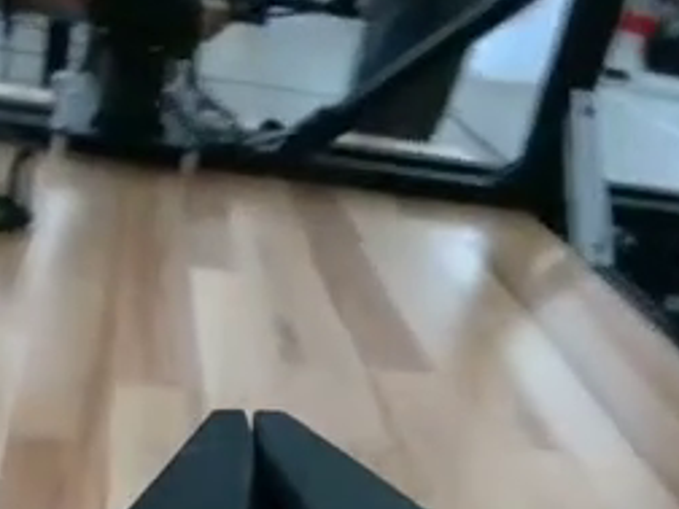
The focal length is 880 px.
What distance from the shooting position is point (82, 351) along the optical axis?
43.2cm

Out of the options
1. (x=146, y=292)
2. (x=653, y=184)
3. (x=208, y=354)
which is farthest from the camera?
(x=653, y=184)

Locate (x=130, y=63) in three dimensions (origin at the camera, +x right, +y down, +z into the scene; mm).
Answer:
(-173, -158, 713)

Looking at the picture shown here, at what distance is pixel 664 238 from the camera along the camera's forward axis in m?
0.85

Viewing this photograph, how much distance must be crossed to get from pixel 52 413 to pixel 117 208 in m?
0.27

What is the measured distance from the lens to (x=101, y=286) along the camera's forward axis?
504mm

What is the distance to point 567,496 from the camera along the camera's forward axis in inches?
16.49

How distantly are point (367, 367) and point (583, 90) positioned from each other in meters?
0.40

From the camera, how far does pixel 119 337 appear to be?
0.45 metres

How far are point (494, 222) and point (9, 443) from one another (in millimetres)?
515

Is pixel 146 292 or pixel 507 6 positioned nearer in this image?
pixel 146 292

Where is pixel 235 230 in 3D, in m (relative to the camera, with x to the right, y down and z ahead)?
(-0.077, -0.017, 0.635)

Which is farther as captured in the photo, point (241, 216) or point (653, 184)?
point (653, 184)

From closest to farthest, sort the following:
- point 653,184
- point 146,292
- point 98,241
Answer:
point 146,292
point 98,241
point 653,184

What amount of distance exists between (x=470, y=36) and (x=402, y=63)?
57 mm

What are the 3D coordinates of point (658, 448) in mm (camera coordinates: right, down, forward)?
(163, 102, 482)

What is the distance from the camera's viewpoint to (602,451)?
0.47 meters

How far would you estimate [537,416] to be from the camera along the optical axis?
0.48 metres

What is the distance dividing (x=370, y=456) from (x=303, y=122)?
415 mm

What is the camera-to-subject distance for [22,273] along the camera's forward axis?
0.49m

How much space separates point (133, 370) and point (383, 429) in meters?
0.13

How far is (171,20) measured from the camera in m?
0.70

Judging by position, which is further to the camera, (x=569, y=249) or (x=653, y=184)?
(x=653, y=184)
